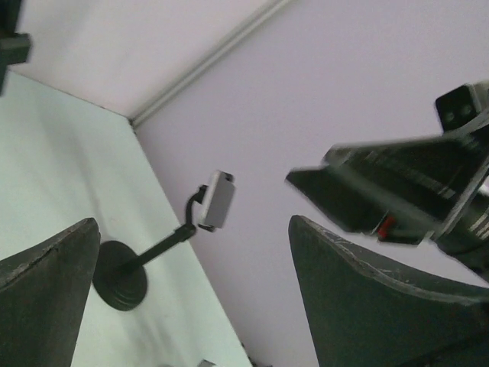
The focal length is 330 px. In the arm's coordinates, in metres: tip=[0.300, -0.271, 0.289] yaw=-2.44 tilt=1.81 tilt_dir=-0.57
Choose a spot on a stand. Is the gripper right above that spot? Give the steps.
Stand: pixel (119, 273)
Going straight down, the gripper lands: below the image
Gap right in the image ~ 0.141 m
Gap up in the image ~ 0.249 m
Image right, in the arm's axes = (cos(yaw), sin(yaw)) = (cos(-2.44), sin(-2.44)) = (-0.764, -0.645)
Image up, in the arm's axes = (-sin(yaw), cos(yaw)) = (0.645, -0.764)
Move = gap right * image right + gap up * image up = 0.141 * (-0.764, -0.645) + 0.249 * (0.645, -0.764) = (0.053, -0.281) m
New position = tip + move = (0.300, -0.271) + (0.053, -0.281) = (0.353, -0.552) m
Distance to move = sqrt(0.053**2 + (-0.281)**2) = 0.286 m
Lined up (within 0.02 m)? 0.286 >= 0.02, so no
